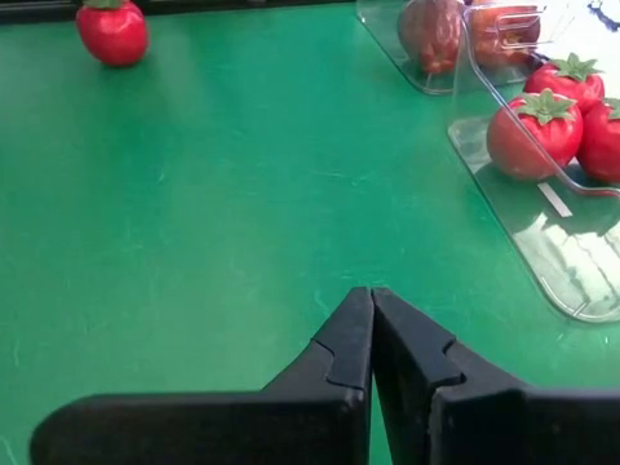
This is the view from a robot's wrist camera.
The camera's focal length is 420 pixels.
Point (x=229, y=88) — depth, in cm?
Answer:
45.2 centimetres
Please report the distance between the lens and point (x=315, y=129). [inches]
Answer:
15.8 inches
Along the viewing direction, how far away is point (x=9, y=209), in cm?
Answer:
33.6 centimetres
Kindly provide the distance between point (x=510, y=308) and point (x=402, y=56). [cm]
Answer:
34.0 centimetres
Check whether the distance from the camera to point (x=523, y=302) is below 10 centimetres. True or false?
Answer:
false
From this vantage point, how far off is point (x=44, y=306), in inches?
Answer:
11.0 inches
